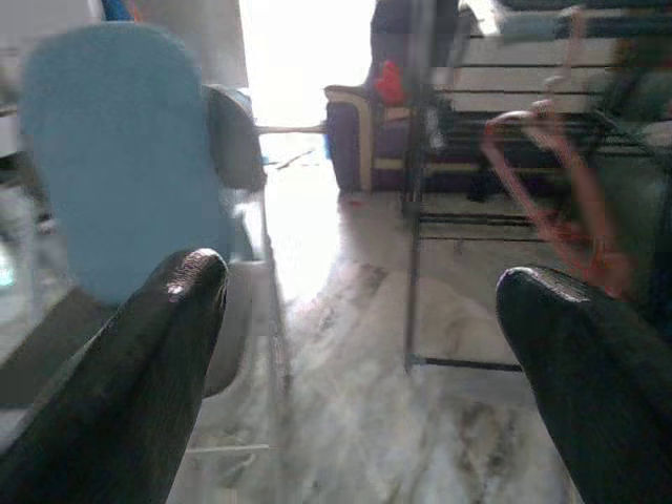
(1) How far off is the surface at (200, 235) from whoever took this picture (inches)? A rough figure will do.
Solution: 27 inches from the camera.
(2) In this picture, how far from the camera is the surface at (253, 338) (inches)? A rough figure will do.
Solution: 26 inches, roughly.
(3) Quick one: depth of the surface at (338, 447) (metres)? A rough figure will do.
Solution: Around 0.91 metres.
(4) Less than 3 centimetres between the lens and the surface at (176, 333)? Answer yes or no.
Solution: No
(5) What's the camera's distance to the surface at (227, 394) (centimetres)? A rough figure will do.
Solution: 56 centimetres from the camera.
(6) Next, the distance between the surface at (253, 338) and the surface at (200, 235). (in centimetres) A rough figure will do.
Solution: Roughly 18 centimetres in a straight line.
